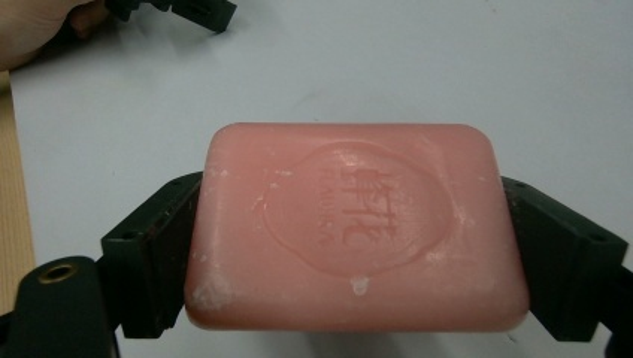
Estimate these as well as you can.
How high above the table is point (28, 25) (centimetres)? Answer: 3.1 cm
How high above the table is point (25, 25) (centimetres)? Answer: 3.2 cm
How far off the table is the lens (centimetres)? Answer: 14.2 cm
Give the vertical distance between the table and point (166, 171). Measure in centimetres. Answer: 0.0 cm
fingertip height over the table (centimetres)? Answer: 4.2 cm
